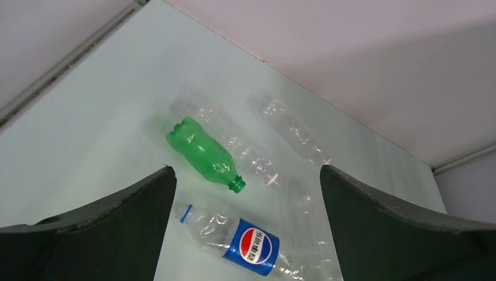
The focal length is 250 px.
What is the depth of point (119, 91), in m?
0.46
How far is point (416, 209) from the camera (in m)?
0.08
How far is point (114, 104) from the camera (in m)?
0.44
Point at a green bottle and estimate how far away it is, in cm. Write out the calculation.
Position in the image: (209, 158)
Opposite edges: (175, 125), (241, 189)
Size in pixels = √((241 - 175)² + (189 - 125)²) = 92 px
Physical size ≈ 15.9 cm
Distance from the camera = focal length · physical size / size in pixels = 250 · 15.9 / 92 = 43.2 cm
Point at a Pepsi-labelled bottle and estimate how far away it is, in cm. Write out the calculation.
Position in the image: (228, 235)
Opposite edges: (232, 261), (249, 223)
Size in pixels = √((249 - 232)² + (261 - 223)²) = 42 px
Physical size ≈ 6.1 cm
Distance from the camera = focal length · physical size / size in pixels = 250 · 6.1 / 42 = 36.3 cm
